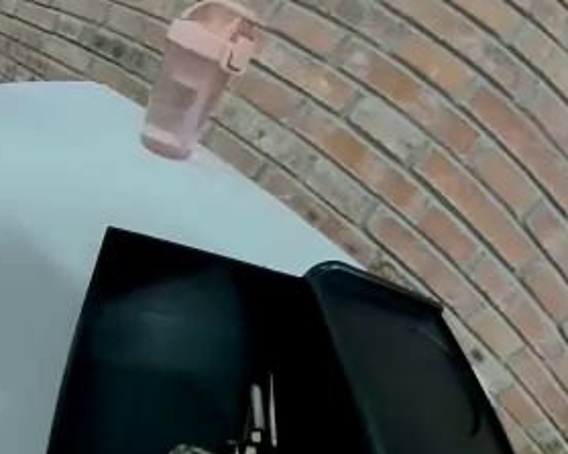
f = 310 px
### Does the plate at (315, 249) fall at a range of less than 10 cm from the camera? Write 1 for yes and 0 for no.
Not visible.

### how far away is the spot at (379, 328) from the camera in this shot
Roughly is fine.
18 cm.

